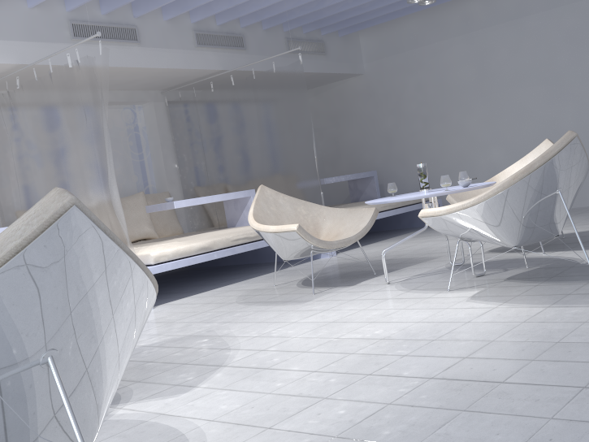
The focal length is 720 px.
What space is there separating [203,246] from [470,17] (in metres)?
4.61

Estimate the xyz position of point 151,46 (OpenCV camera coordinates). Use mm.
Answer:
(-1325, -1614, 6681)

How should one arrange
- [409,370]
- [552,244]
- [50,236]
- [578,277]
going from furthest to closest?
[552,244] > [578,277] > [409,370] > [50,236]

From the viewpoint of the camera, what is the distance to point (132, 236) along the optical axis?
7295 millimetres

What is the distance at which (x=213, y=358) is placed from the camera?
3214mm

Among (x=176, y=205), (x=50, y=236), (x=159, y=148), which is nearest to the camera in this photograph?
(x=50, y=236)

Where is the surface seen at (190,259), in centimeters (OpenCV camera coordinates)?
(-79, 29, 546)

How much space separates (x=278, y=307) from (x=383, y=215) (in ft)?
11.0

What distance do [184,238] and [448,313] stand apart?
3497 mm

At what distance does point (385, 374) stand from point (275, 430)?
1.81ft

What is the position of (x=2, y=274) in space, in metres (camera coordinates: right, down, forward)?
(-0.46, 0.08, 1.13)

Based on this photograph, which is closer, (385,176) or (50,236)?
(50,236)

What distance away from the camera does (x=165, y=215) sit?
7689 mm

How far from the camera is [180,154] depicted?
793 cm

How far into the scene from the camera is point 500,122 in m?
8.23

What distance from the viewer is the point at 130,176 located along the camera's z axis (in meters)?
7.83

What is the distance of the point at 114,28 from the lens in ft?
20.9

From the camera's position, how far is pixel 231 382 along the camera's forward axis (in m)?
2.75

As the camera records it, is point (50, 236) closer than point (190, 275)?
Yes

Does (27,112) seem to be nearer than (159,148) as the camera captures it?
Yes

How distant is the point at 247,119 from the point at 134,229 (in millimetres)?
1606

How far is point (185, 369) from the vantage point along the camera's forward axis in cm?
309

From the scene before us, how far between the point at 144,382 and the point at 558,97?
625 centimetres
